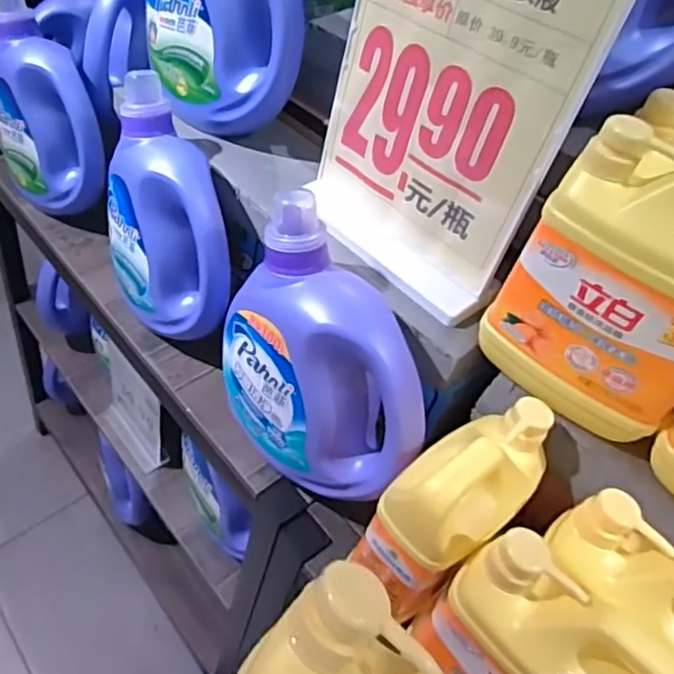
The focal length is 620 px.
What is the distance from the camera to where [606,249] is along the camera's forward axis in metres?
0.455

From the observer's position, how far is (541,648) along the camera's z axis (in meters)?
0.447

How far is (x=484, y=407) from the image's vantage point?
59.8cm

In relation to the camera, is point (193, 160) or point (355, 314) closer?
point (355, 314)

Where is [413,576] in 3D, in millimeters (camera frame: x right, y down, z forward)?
(50, 178, 515)

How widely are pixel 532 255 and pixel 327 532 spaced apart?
348 mm

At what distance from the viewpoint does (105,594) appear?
1385 mm

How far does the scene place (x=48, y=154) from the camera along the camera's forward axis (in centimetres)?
79.2

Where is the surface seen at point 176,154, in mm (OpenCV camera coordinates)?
(-178, -200, 638)

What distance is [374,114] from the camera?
1.934 feet

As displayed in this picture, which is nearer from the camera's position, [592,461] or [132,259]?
[592,461]

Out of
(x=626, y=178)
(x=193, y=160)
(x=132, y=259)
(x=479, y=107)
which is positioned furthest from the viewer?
(x=132, y=259)

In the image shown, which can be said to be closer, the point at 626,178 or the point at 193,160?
the point at 626,178

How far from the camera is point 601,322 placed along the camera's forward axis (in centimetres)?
48.3

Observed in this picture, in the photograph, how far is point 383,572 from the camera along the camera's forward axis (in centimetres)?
55.2

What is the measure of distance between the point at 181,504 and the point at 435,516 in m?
0.679

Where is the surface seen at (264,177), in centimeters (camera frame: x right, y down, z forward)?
(-9.0, -18.8, 70.1)

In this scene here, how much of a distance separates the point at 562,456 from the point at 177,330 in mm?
412

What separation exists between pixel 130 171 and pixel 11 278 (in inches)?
27.32

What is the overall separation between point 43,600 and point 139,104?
119.1 centimetres

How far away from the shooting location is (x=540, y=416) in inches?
20.78

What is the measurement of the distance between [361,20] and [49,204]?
535mm

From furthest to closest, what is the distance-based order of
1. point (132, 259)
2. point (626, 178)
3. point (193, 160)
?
point (132, 259) > point (193, 160) > point (626, 178)
